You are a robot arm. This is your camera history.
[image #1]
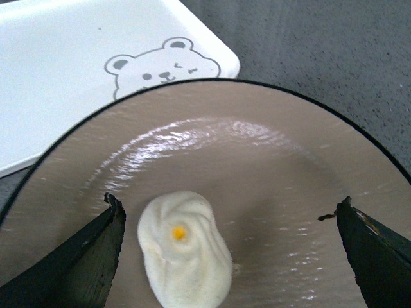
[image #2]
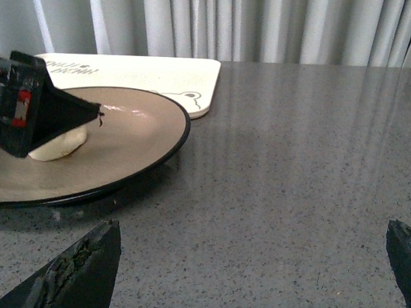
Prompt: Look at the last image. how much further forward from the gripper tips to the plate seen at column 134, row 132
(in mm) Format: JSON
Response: {"answer_mm": 240}

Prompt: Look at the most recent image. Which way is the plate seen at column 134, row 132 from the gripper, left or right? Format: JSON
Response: {"answer": "left"}

